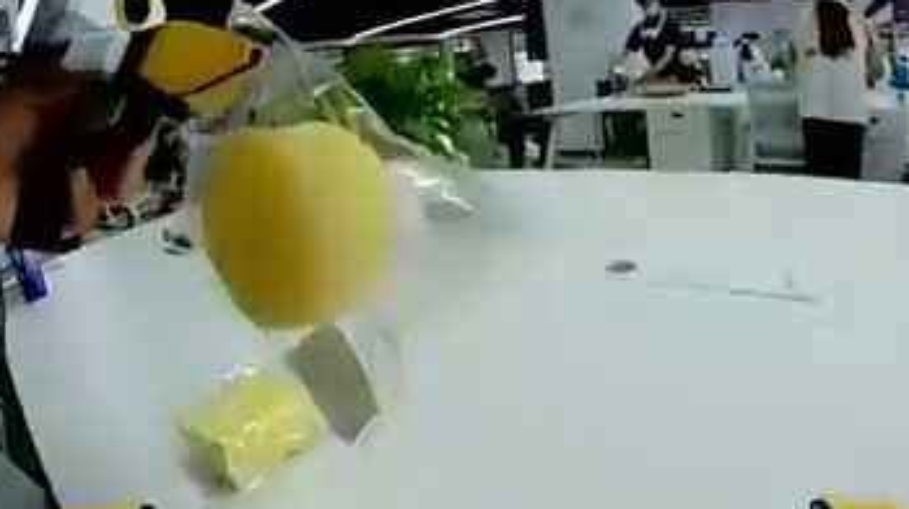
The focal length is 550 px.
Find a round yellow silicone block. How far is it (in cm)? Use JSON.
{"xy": [297, 219], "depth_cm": 16.2}
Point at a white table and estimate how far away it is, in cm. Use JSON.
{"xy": [741, 437], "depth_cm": 32.1}
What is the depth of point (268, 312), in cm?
17.1
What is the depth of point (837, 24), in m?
1.968
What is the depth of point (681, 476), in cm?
30.1
